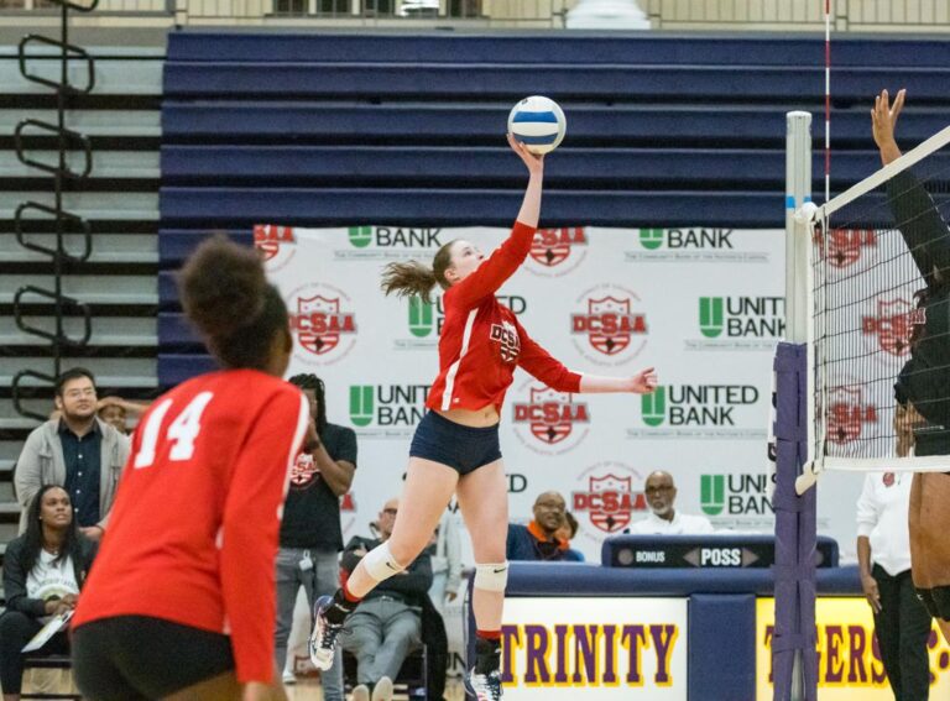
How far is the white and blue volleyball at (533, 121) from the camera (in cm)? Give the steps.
Edge pixels: (507, 125), (566, 125)
True span: about 24.1 cm
Apparent span = 566 - 507 = 59 px
Focal length: about 2980 px
Distance = focal length * true span / apparent span = 2980 * 24.1 / 59 = 1217.3 cm
